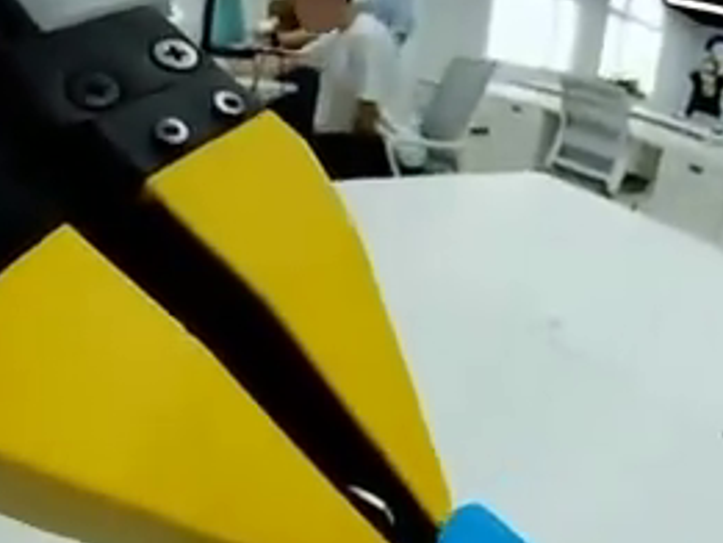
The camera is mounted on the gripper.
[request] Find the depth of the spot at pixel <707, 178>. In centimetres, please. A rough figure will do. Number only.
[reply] 222
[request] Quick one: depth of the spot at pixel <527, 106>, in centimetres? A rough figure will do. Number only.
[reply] 287
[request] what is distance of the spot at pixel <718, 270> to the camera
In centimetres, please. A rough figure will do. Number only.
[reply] 77
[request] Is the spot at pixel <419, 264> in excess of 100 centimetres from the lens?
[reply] nope
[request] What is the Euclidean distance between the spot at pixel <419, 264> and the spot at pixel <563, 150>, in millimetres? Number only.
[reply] 2389
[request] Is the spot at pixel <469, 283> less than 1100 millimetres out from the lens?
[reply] yep
